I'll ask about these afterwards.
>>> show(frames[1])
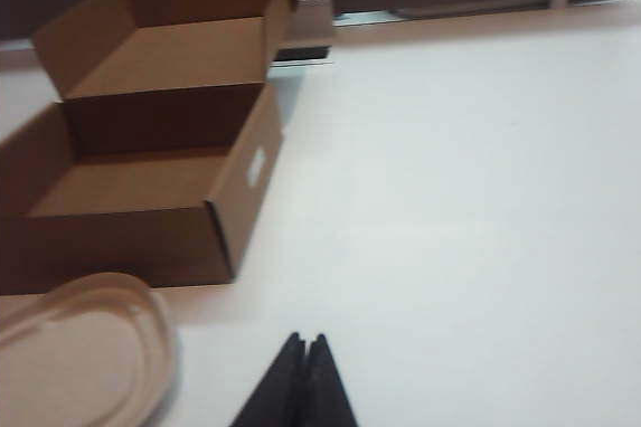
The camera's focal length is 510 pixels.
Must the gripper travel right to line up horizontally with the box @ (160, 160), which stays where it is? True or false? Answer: false
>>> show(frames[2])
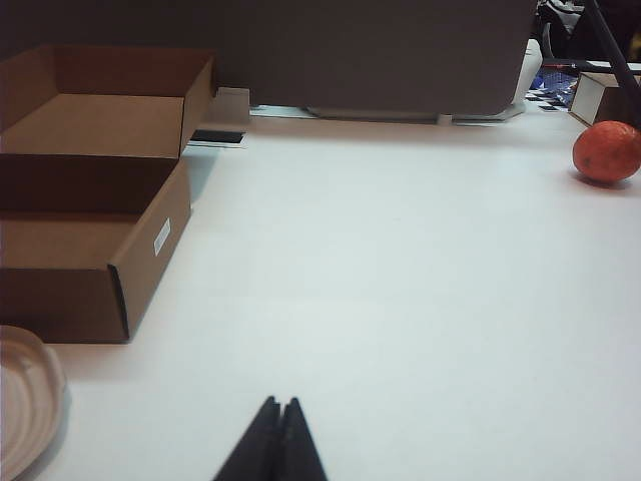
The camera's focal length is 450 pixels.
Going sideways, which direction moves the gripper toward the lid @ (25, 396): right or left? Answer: left
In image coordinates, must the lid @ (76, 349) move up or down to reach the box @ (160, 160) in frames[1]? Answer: up
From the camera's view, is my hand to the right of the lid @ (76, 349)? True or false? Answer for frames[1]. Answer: true
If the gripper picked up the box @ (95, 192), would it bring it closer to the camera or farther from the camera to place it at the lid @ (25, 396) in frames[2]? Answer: closer
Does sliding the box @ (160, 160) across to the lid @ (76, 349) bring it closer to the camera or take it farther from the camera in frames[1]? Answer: closer
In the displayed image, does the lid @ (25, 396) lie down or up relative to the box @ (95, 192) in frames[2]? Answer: down
